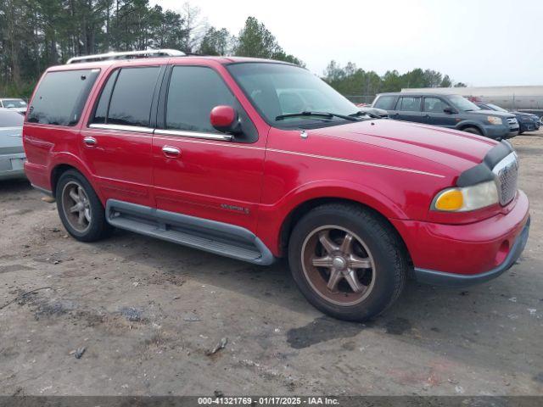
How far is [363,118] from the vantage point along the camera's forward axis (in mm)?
4234

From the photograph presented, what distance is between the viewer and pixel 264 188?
11.6ft

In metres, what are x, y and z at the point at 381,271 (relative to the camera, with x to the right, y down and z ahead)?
(0.74, 0.46, 3.11)

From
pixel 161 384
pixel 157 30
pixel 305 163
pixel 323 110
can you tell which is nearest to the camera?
pixel 161 384

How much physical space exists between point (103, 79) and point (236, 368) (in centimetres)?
337

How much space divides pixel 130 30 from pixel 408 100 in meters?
44.1

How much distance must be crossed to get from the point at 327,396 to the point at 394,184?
1364 mm

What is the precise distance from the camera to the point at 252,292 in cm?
394

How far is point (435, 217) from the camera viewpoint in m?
2.89

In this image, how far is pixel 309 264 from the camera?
11.5ft

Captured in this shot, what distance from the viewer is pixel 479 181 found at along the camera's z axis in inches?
116

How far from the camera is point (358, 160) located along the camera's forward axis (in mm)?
3131

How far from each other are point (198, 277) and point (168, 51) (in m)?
2.30

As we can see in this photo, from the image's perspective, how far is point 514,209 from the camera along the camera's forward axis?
11.0ft

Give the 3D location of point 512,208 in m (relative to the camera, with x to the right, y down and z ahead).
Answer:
(1.74, 0.03, 3.33)

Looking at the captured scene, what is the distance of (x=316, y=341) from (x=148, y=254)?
241 cm

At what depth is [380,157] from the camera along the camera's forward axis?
121 inches

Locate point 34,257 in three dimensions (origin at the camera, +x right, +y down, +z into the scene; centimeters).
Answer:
(-252, 57, 489)

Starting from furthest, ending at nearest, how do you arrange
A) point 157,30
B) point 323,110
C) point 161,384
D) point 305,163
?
1. point 157,30
2. point 323,110
3. point 305,163
4. point 161,384

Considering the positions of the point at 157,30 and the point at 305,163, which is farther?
the point at 157,30

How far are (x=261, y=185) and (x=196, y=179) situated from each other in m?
0.67

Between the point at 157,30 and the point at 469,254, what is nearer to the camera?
the point at 469,254
